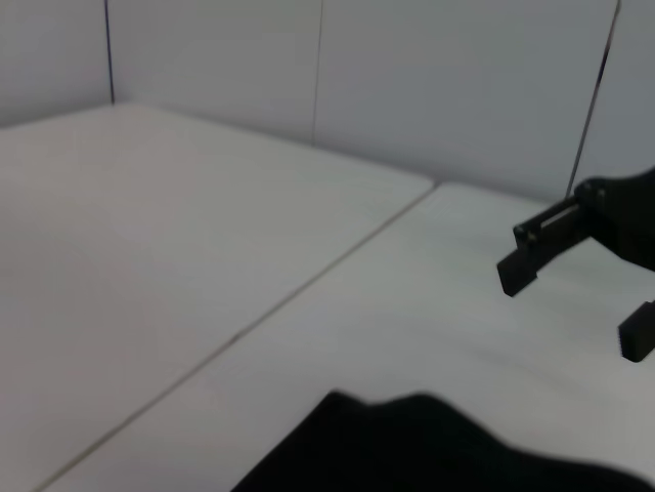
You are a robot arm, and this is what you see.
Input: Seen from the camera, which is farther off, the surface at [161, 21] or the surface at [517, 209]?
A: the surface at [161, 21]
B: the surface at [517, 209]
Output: A
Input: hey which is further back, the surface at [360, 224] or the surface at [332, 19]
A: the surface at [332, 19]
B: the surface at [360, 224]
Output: A
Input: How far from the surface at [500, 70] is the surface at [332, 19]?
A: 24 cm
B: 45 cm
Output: A
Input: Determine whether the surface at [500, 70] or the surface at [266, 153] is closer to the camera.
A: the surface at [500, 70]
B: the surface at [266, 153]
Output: A
